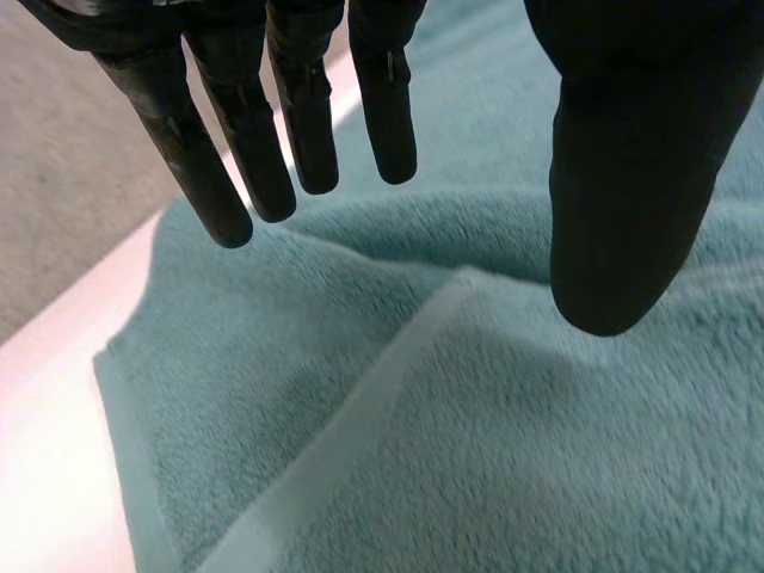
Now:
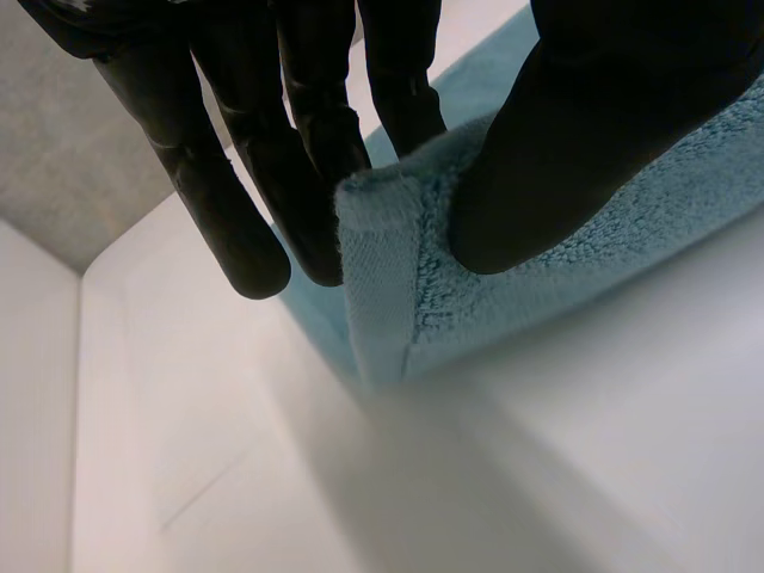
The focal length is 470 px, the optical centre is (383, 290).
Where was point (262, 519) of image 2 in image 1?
out of view
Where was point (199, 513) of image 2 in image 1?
out of view
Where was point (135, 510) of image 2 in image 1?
out of view
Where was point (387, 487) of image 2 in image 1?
out of view
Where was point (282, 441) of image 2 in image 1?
out of view
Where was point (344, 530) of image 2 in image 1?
out of view
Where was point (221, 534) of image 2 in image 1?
out of view
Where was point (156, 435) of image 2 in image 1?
out of view
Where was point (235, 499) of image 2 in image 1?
out of view
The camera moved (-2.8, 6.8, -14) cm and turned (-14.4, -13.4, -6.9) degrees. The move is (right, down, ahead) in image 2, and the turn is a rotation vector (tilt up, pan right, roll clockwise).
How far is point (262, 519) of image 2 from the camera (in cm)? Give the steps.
In image 1: out of view, so can't triangulate
Estimated depth ~ 29.3 cm
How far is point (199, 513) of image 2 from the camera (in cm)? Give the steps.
In image 1: out of view, so can't triangulate
Estimated depth ~ 31.6 cm
